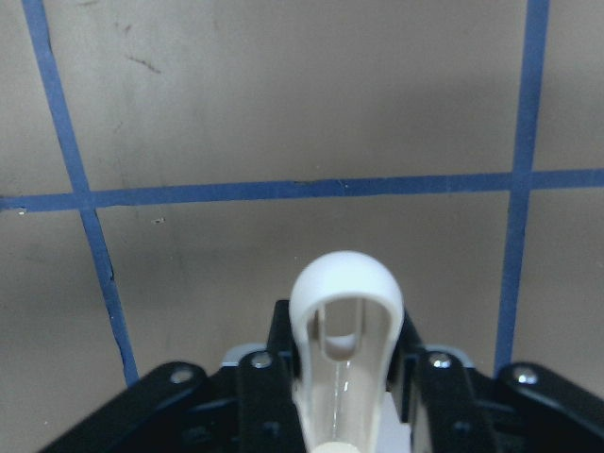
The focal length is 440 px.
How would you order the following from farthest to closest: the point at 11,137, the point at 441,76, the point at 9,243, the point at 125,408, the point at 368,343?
1. the point at 9,243
2. the point at 11,137
3. the point at 441,76
4. the point at 368,343
5. the point at 125,408

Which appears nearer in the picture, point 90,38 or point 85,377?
point 90,38

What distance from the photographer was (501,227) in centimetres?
23.0

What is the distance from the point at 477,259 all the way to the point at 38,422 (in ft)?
1.019

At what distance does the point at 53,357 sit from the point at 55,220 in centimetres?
9.6

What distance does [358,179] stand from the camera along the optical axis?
0.229 metres

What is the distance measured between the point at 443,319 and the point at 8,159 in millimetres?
261

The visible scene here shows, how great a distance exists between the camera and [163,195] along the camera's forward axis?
24.1 cm

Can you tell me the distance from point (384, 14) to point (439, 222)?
10.6cm

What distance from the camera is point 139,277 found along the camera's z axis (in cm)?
25.9

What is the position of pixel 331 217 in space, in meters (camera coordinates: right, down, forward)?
(0.014, -0.004, 0.236)

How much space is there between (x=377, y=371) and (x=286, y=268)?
0.383ft

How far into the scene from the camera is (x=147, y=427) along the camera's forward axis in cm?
8.8

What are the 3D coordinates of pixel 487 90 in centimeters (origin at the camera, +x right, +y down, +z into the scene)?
(8.7, -6.5, 20.9)

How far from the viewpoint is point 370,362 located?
0.144 meters

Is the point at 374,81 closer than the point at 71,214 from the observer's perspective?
Yes

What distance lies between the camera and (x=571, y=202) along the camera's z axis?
8.76 inches

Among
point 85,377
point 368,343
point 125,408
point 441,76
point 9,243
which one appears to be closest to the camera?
point 125,408

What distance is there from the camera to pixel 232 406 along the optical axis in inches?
4.05

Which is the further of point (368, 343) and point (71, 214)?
point (71, 214)

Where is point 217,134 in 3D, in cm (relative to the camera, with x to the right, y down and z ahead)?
(-4.6, -4.7, 22.8)

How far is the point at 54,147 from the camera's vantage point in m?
0.238

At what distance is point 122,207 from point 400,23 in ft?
0.575
